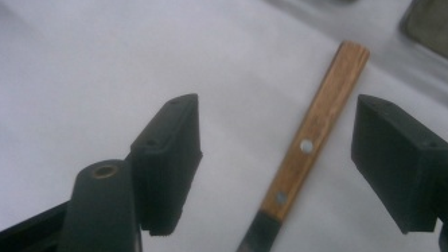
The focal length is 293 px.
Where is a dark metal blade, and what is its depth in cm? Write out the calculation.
Pixel: (315, 135)
Opposite edges: (289, 145), (315, 159)
Apparent size = sqrt((315 - 289)^2 + (159 - 145)^2) = 30 px
True size: about 1.4 cm
Distance from the camera = focal length * true size / apparent size = 293 * 1.4 / 30 = 13.7 cm
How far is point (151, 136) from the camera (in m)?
0.073
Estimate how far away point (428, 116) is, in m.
0.151
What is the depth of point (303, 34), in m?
0.175
